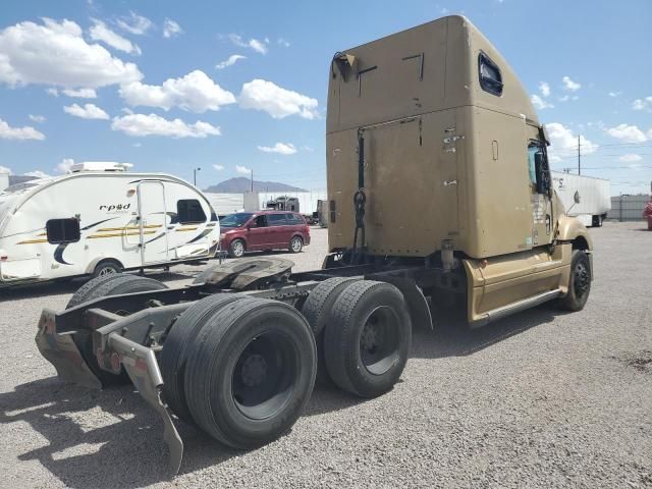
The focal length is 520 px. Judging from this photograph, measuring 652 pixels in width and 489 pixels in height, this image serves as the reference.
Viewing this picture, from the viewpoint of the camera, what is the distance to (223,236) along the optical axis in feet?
57.2

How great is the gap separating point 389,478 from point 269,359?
128 cm

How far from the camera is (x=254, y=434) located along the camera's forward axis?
3543 mm

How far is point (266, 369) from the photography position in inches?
156

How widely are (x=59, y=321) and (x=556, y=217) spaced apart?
6813 millimetres

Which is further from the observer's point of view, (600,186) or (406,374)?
(600,186)

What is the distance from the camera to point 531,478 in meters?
3.16

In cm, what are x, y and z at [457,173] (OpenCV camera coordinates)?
(152, -81, 596)

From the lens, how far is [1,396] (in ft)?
15.6

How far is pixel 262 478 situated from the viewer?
3.22m

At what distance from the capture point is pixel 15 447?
371 cm

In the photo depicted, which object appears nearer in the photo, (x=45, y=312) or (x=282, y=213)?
(x=45, y=312)

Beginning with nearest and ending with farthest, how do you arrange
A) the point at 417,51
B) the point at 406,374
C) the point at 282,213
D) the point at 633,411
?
the point at 633,411, the point at 406,374, the point at 417,51, the point at 282,213

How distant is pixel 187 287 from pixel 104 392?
121cm

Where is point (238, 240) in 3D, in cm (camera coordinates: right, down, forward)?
(-301, -12, 1791)

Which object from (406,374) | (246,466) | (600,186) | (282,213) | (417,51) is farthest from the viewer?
(600,186)

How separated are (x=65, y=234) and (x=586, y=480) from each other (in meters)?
10.7

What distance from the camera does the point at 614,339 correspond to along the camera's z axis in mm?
6402

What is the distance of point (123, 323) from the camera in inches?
147

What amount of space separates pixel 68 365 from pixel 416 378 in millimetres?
3163

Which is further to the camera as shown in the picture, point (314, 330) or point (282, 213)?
point (282, 213)

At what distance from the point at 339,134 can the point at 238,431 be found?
15.1ft

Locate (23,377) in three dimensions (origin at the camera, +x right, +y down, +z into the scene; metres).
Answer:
(-3.10, 1.36, 5.31)
